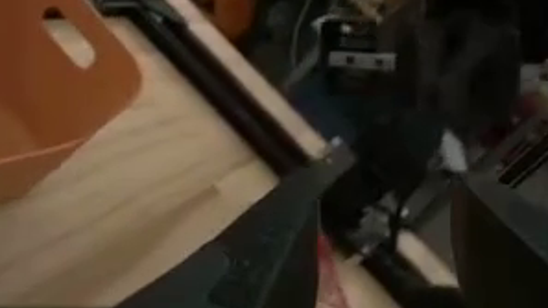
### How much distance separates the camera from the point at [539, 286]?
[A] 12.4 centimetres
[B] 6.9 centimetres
B

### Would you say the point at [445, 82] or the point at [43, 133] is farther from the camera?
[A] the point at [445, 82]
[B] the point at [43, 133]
B

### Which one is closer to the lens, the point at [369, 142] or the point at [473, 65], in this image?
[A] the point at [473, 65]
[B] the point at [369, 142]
A

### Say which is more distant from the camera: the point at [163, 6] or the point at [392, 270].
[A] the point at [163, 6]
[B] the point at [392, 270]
A

